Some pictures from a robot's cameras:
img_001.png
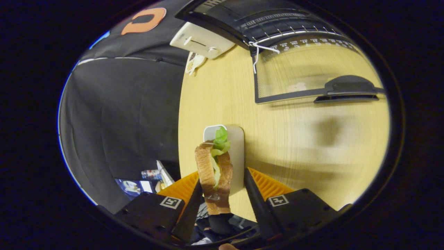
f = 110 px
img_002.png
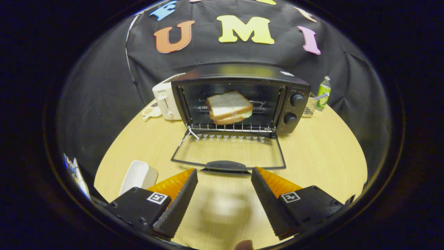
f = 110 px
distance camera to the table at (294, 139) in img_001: 14.8 centimetres
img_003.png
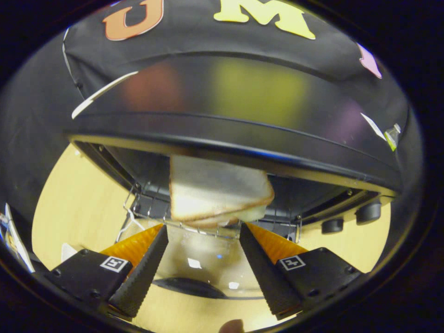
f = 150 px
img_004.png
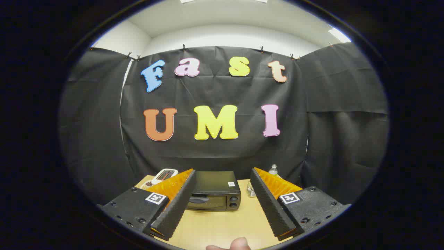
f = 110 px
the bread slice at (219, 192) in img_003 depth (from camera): 12.8 centimetres
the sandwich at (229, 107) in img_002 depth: 26.2 centimetres
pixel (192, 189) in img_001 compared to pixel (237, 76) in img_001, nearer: pixel (192, 189) in img_001
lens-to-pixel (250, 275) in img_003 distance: 15.6 centimetres
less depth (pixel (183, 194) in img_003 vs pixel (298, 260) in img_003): pixel (298, 260) in img_003
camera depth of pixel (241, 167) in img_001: 19.3 centimetres
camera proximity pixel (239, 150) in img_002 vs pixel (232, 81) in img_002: pixel (232, 81) in img_002
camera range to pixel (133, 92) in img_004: 74.8 centimetres
